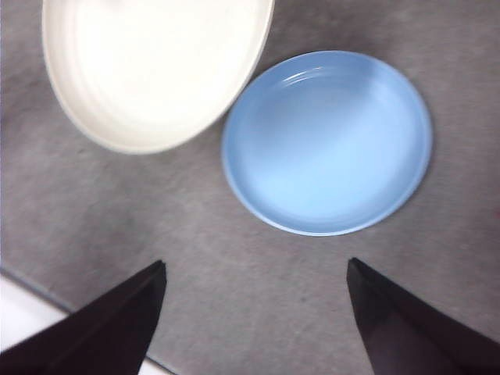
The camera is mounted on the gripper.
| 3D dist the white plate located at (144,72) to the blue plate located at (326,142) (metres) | 0.188 |
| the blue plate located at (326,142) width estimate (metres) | 0.203 |
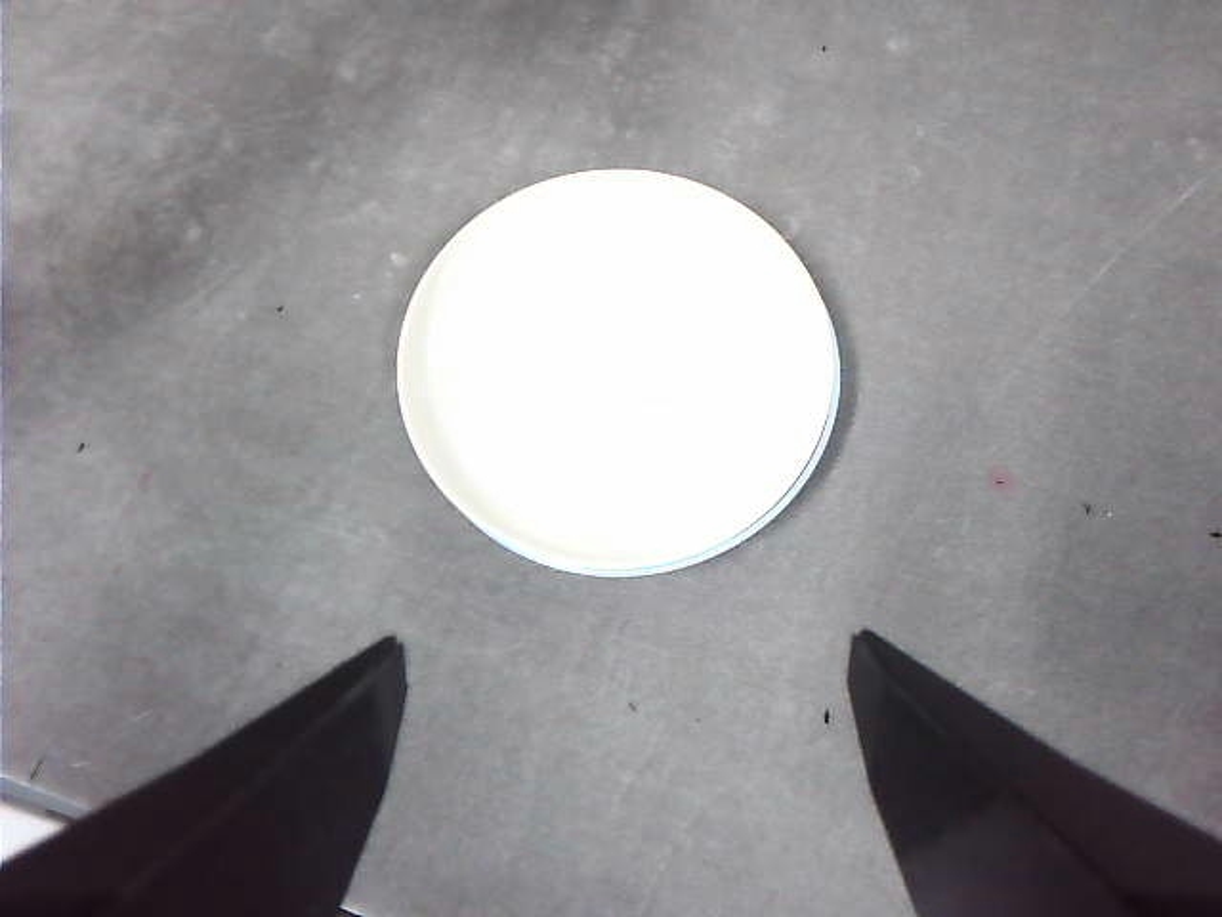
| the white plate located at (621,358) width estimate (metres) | 0.205 |
